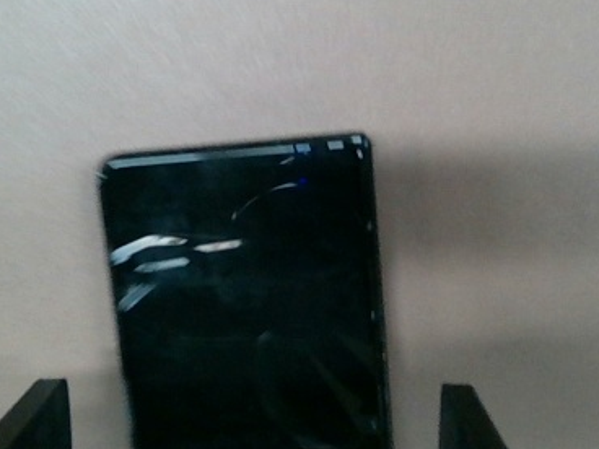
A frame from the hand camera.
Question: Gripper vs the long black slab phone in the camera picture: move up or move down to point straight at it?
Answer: Up.

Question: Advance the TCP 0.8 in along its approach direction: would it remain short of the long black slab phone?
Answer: No.

